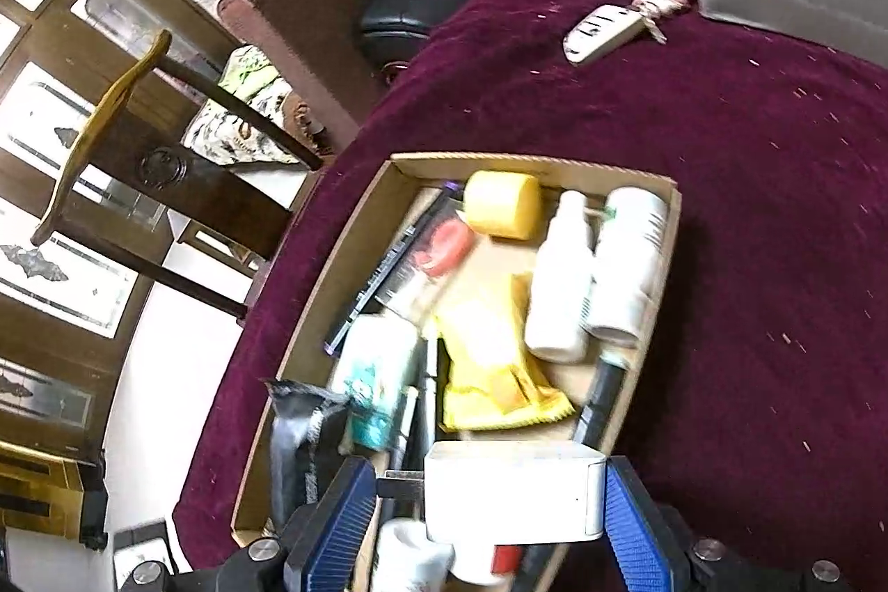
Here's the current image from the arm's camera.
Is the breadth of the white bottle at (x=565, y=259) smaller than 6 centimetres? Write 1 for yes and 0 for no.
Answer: 1
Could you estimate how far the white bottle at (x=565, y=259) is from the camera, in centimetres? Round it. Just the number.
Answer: 22
